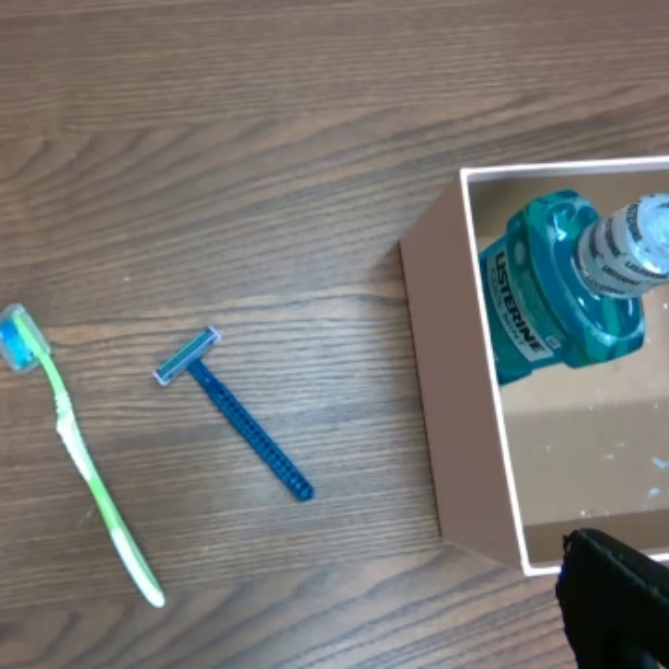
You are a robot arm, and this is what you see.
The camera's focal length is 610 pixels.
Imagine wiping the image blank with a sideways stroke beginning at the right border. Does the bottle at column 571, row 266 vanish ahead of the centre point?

Yes

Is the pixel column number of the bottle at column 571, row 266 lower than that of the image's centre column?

No

